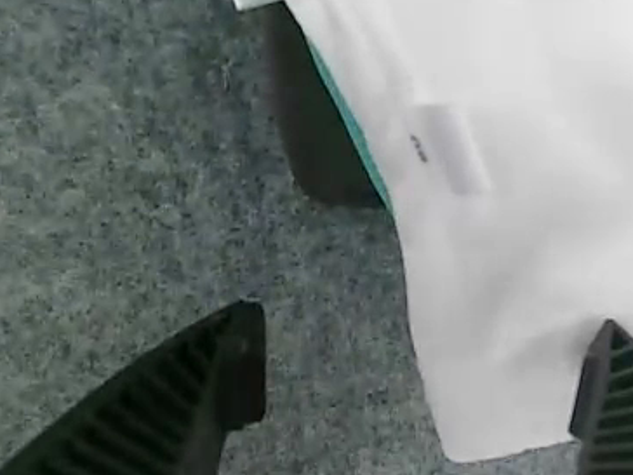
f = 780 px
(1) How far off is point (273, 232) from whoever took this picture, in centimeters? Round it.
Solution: 17 centimeters
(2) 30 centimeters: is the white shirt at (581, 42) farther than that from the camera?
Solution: no
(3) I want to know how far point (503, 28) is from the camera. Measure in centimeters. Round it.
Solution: 12 centimeters
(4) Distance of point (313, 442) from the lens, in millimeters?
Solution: 189 millimeters
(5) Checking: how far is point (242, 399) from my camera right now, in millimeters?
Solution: 120 millimeters
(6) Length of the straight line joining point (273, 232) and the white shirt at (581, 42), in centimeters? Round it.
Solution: 8 centimeters
